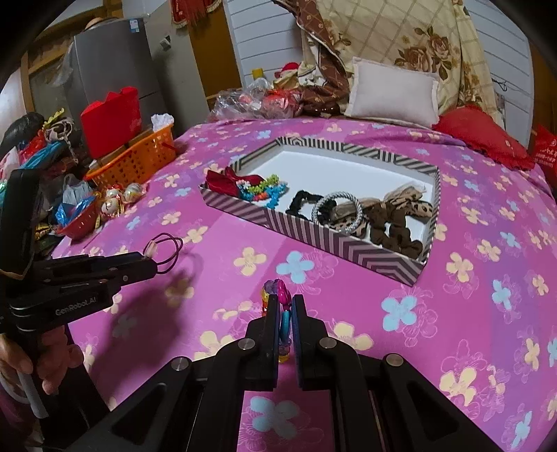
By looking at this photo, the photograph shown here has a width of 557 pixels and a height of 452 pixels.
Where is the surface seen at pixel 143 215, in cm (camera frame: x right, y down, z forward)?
(-28.0, -6.4, 37.4)

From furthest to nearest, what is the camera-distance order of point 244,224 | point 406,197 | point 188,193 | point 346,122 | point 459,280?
1. point 346,122
2. point 188,193
3. point 244,224
4. point 406,197
5. point 459,280

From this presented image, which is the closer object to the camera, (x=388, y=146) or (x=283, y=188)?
(x=283, y=188)

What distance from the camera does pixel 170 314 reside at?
0.20m

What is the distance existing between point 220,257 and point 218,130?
663 millimetres

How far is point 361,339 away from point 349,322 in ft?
0.07

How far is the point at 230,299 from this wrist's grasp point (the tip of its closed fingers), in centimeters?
9.6

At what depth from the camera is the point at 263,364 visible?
0.07 m

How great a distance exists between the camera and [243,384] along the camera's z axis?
62 millimetres

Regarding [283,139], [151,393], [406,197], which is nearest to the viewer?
[151,393]

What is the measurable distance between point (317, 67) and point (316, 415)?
1.13 meters

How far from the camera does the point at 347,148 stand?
35.3 cm

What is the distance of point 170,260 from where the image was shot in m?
0.26

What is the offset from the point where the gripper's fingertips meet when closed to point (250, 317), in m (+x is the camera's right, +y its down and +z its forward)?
(-0.029, 0.029, 0.062)

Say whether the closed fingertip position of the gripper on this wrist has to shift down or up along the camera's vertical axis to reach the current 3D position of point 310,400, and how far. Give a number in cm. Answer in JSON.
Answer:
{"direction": "down", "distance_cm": 7.9}

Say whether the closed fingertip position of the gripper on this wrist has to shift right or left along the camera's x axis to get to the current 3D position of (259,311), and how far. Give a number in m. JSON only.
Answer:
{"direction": "left", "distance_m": 0.020}

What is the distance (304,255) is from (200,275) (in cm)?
12.2

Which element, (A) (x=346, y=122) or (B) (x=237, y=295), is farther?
(A) (x=346, y=122)

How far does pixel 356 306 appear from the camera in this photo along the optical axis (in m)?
0.18

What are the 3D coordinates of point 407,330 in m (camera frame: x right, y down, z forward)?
(0.110, 0.073, 0.153)

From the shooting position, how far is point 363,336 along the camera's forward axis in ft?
0.53

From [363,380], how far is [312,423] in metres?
0.11

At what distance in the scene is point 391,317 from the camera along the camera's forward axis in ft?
0.54

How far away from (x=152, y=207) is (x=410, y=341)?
1.579 feet

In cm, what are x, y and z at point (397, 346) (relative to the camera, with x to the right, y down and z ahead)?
(9.7, 8.3, 14.6)

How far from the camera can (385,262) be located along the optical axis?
7.15 inches

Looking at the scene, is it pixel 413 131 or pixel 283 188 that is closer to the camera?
pixel 283 188
